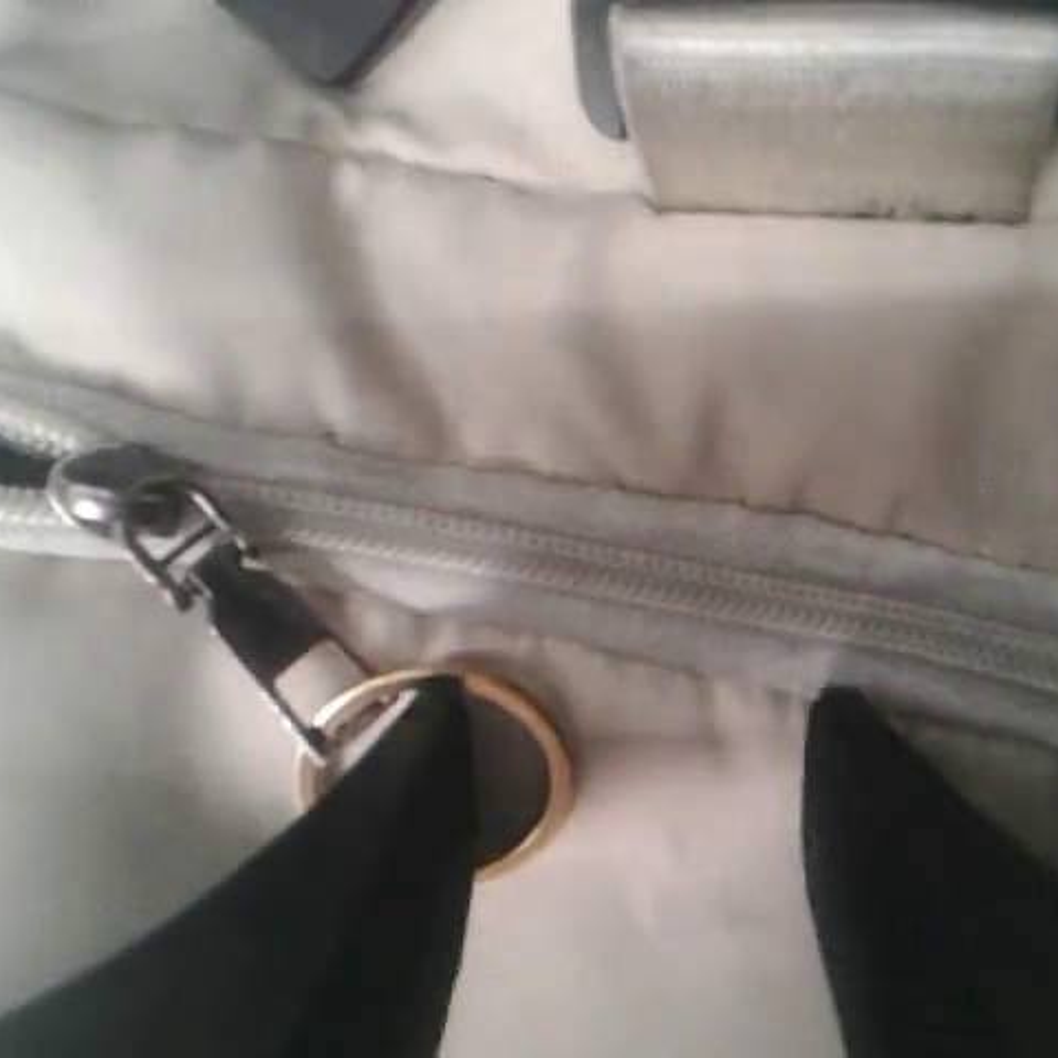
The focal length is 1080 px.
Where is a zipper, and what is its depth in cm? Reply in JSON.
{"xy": [560, 545], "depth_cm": 11.0}
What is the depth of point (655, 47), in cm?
9.2
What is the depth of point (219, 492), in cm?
11.0
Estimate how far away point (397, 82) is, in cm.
11.5
